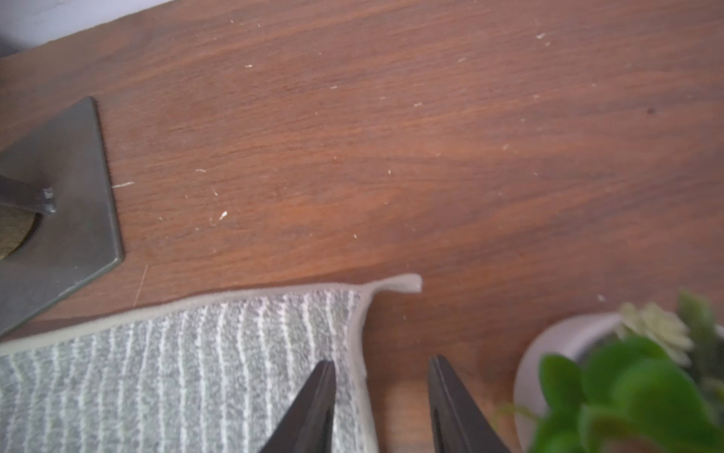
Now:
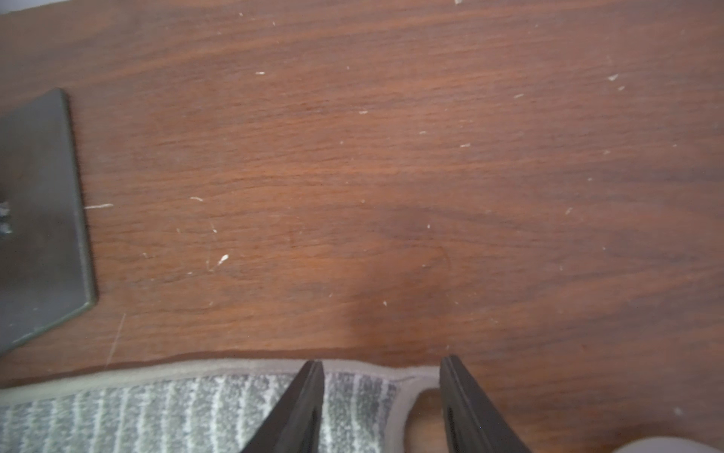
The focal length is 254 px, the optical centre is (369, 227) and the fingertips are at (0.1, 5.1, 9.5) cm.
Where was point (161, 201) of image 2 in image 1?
[172, 175]
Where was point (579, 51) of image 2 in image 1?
[512, 17]
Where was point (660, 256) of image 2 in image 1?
[583, 175]
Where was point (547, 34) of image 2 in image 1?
[484, 7]
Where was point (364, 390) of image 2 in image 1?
[335, 299]
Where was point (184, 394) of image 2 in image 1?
[196, 318]
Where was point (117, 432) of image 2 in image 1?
[144, 353]
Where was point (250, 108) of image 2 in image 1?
[242, 94]
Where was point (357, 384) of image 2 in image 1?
[329, 296]
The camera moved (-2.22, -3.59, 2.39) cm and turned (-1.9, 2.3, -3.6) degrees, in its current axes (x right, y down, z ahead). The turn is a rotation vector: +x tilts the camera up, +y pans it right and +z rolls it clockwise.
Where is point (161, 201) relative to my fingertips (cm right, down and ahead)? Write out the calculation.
Match in image 1: (172, 175)
Lens distortion: small
Without the rotation = (172, 175) rotated by (1.9, -2.3, 3.6) degrees = (158, 151)
Parallax in y = 151 − 201 = -50 px
Pixels from centre = 151 − 227 = -76 px
Depth = (focal length × move down − pixels from centre × move ahead) ÷ parallax = (254 × (-3.59) − (-76) × 2.39) ÷ (-50) = (-911.86 − (-181.64)) ÷ (-50) = -730.22 ÷ (-50) = 14.6 cm
Right of the camera = (x − centre x) × depth ÷ focal length = (161 − 369) × 14.6 ÷ 254 = -12.0 cm
Down from the camera = (y − centre y) × depth ÷ focal length = (201 − 227) × 14.6 ÷ 254 = -1.5 cm
From the fingertips = (right, down, depth) − fingertips = (-12.0, -1.5, 14.6) − (0.1, 5.1, 9.5) = (-12.1, -6.6, 5.1) cm
Between the fingers? no
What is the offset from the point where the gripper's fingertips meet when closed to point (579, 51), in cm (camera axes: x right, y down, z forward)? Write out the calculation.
Match in image 1: (512, 17)
Lens distortion: small
Without the rotation = (512, 17) rotated by (1.9, -2.3, 3.6) degrees = (516, 17)
Parallax in x = 516 − 579 = -63 px
Pixels from centre = 516 − 369 = 147 px
Depth = (focal length × move right − pixels from centre × move ahead) ÷ parallax = (254 × (-2.22) − 147 × 2.39) ÷ (-63) = (-563.88 − 351.33) ÷ (-63) = -915.21 ÷ (-63) = 14.5 cm
Right of the camera ≈ 12.0 cm
Down from the camera ≈ -9.4 cm
From the fingertips = (right, down, depth) − fingertips = (12.0, -9.4, 14.5) − (0.1, 5.1, 9.5) = (11.9, -14.5, 5.0) cm
Between the fingers? no
